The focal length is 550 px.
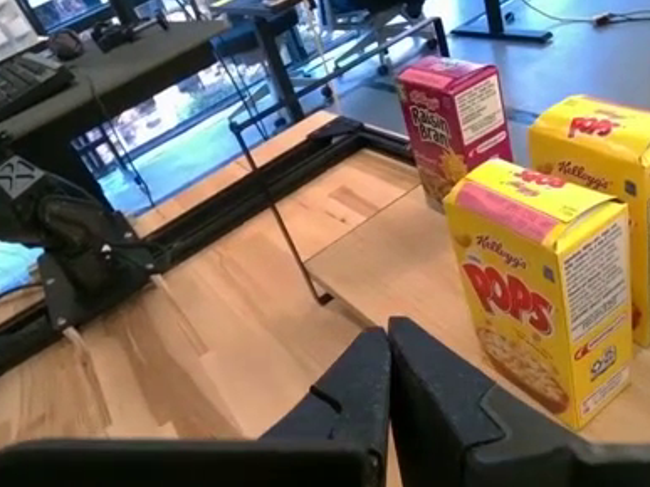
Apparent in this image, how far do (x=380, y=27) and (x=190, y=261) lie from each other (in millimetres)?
3150

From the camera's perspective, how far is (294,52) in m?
3.431

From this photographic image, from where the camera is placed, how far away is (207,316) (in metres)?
0.548

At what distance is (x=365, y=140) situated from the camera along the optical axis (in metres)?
0.732

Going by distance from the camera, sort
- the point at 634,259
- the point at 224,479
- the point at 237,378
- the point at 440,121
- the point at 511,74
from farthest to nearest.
1. the point at 511,74
2. the point at 237,378
3. the point at 440,121
4. the point at 634,259
5. the point at 224,479

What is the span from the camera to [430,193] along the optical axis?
46.6 cm

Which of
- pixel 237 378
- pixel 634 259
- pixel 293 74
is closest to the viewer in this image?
pixel 634 259

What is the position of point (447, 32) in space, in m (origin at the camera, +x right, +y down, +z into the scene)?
(0.892, -1.530, 3.949)

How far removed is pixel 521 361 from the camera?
0.945 feet

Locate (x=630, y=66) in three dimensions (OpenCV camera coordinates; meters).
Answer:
(1.549, -0.898, 2.725)

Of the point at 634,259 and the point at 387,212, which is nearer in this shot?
the point at 634,259

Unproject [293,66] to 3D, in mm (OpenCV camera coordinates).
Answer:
(-199, -1113, 3439)

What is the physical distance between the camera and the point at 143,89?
982mm

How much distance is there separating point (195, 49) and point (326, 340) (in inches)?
29.19

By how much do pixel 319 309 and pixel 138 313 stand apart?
0.731 feet

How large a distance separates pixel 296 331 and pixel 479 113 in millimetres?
239

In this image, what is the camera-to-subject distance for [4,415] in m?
0.530

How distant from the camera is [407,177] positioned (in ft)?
2.088

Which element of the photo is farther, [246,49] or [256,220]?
[246,49]

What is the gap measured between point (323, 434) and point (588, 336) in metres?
0.223

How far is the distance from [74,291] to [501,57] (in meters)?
3.262

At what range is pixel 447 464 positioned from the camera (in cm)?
6.5

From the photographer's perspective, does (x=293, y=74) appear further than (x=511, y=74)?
Yes
